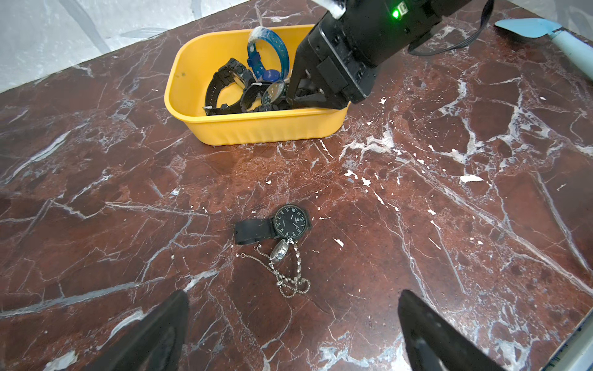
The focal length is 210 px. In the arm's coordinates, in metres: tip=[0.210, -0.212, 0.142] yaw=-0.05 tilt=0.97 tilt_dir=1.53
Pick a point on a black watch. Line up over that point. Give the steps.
Black watch: at (289, 224)
Spot straight below the gripper: (298, 304)
Offset right in the picture ≈ -0.010 m
Offset up in the picture ≈ 0.076 m
Picture right, in the arm's axes = (cos(yaw), sin(yaw)) = (cos(-0.05), sin(-0.05)) = (0.999, -0.050)
Picture up, in the arm's axes = (-sin(yaw), cos(yaw)) = (0.050, 0.999)
Move = offset right × picture right + offset up × picture up = -0.010 × (0.999, -0.050) + 0.076 × (0.050, 0.999) = (-0.006, 0.076) m
New position = tip + move = (0.210, -0.212) + (-0.006, 0.076) = (0.204, -0.136) m
Distance to move = √((-0.006)² + 0.076²) = 0.076 m
Lined up already (within 0.02 m)? 0.076 ≥ 0.02, so no
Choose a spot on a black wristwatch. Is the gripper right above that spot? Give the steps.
Black wristwatch: at (233, 71)
Spot straight below the gripper: (298, 304)
Offset right in the picture ≈ -0.089 m
Offset up in the picture ≈ 0.275 m
Picture right, in the arm's axes = (cos(yaw), sin(yaw)) = (cos(-0.05), sin(-0.05)) = (0.999, -0.050)
Picture up, in the arm's axes = (-sin(yaw), cos(yaw)) = (0.050, 0.999)
Move = offset right × picture right + offset up × picture up = -0.089 × (0.999, -0.050) + 0.275 × (0.050, 0.999) = (-0.075, 0.279) m
New position = tip + move = (0.210, -0.212) + (-0.075, 0.279) = (0.135, 0.067) m
Distance to move = √((-0.075)² + 0.279²) = 0.289 m
Lined up (within 0.02 m)? 0.289 ≥ 0.02, so no
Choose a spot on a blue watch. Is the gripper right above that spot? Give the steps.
Blue watch: at (264, 34)
Spot straight below the gripper: (298, 304)
Offset right in the picture ≈ -0.042 m
Offset up in the picture ≈ 0.306 m
Picture right, in the arm's axes = (cos(yaw), sin(yaw)) = (cos(-0.05), sin(-0.05)) = (0.999, -0.050)
Picture up, in the arm's axes = (-sin(yaw), cos(yaw)) = (0.050, 0.999)
Move = offset right × picture right + offset up × picture up = -0.042 × (0.999, -0.050) + 0.306 × (0.050, 0.999) = (-0.027, 0.308) m
New position = tip + move = (0.210, -0.212) + (-0.027, 0.308) = (0.183, 0.096) m
Distance to move = √((-0.027)² + 0.308²) = 0.309 m
Lined up (within 0.02 m)? 0.309 ≥ 0.02, so no
